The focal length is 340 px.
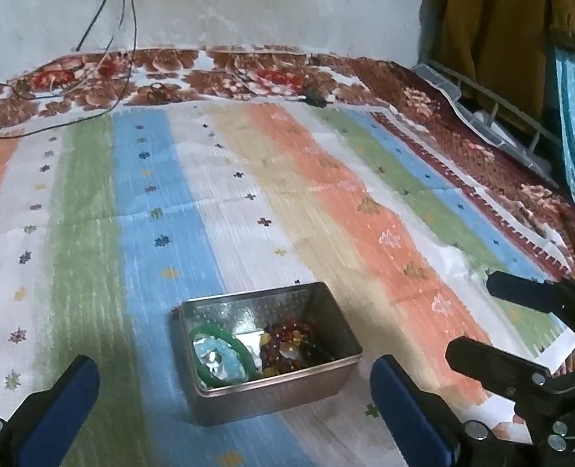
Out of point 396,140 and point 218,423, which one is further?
point 396,140

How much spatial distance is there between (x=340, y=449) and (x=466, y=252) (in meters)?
0.433

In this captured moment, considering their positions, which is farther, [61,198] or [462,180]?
[462,180]

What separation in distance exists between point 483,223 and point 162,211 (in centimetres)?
62.8

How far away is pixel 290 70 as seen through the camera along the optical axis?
100.0 cm

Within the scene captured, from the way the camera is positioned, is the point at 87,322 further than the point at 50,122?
No

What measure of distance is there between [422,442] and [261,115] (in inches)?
31.07

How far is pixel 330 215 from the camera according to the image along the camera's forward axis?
0.517 meters

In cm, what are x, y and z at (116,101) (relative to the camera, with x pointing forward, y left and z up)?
(72.6, 41.4, 34.5)

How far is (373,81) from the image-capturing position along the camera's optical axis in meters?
1.107

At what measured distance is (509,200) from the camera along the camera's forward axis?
75.0 cm

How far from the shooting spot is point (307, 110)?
0.863 m

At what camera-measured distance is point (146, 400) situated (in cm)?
25.0

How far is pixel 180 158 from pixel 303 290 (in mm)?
368

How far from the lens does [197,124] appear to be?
68.4 cm

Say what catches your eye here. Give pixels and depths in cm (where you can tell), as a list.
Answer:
- open metal tin (272, 401): 25.4 cm
- striped cloth (141, 245): 39.8 cm
- green bangle (220, 360)

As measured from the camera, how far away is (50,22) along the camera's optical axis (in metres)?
0.677

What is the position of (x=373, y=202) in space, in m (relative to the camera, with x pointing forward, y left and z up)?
(0.576, -0.152, 0.055)
